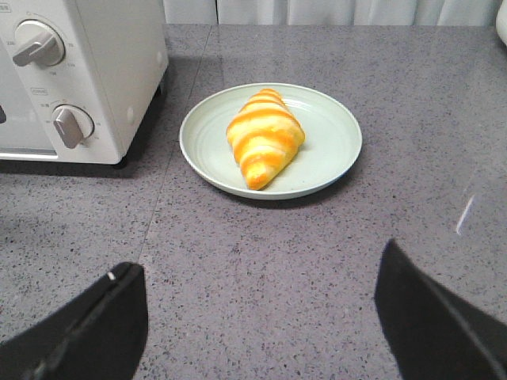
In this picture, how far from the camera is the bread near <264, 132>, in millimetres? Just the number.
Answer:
395
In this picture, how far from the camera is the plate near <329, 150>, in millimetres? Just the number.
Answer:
435
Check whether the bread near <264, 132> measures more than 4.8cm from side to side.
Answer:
Yep
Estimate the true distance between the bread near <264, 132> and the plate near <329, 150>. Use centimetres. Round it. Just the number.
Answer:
8
